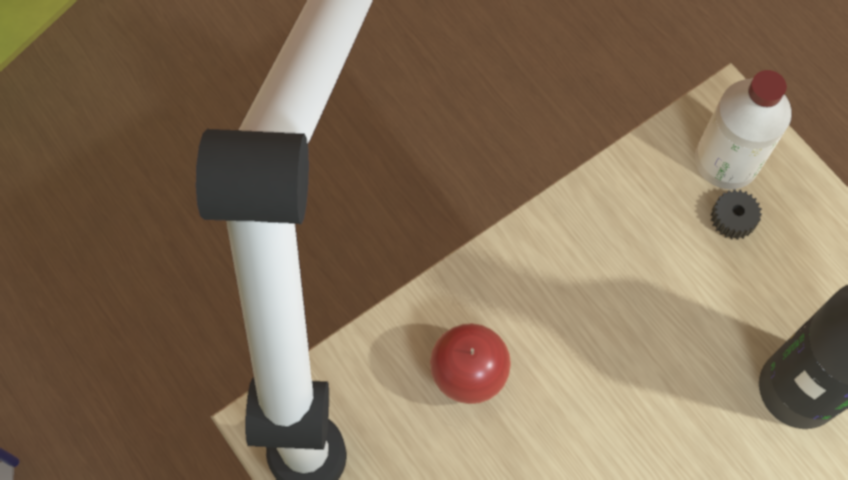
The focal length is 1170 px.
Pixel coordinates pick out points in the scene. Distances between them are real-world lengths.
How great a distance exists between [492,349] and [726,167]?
289 mm

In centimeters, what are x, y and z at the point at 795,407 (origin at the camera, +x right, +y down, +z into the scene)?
(31.9, 14.4, 100.8)

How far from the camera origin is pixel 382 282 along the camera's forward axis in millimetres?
1989

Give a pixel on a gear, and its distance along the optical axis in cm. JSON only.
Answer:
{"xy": [739, 207], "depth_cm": 111.5}

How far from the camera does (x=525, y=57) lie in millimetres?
2150

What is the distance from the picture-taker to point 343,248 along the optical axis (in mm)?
2011

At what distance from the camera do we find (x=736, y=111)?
1.037 meters

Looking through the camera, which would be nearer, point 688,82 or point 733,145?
point 733,145

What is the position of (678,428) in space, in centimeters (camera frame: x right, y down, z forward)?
(22.8, 16.9, 105.2)

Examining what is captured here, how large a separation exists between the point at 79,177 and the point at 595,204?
47.54 inches

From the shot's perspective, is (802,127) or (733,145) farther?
(802,127)

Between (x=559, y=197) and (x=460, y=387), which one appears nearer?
(x=460, y=387)

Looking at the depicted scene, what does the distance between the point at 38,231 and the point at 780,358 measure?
1.410 meters

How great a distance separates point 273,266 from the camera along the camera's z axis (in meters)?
0.712

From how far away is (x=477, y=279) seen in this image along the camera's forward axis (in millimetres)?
1104

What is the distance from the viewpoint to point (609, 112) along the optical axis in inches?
83.01

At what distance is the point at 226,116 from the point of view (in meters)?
2.104

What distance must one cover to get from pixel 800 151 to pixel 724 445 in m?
0.308
